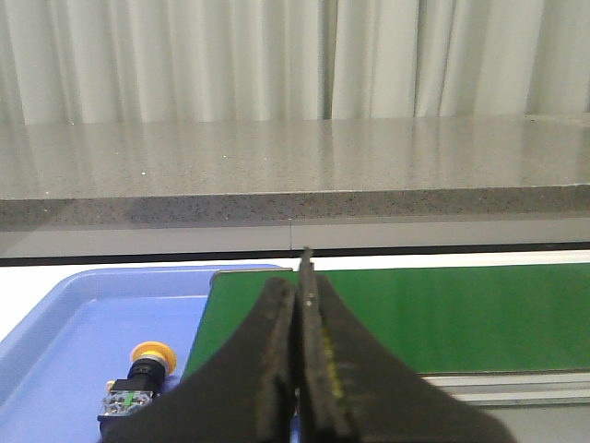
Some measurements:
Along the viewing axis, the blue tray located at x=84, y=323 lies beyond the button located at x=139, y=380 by 5.0 in.
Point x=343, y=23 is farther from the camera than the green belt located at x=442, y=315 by 29.1 in.
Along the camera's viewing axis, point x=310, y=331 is 3.2 in out.
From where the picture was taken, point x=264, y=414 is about 2.4 in away.
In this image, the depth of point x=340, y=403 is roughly 2.4 in.
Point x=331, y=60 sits 45.0 in from the camera.
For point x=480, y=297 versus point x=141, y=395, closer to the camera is point x=141, y=395.
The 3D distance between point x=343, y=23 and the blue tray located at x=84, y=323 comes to 35.8 in.
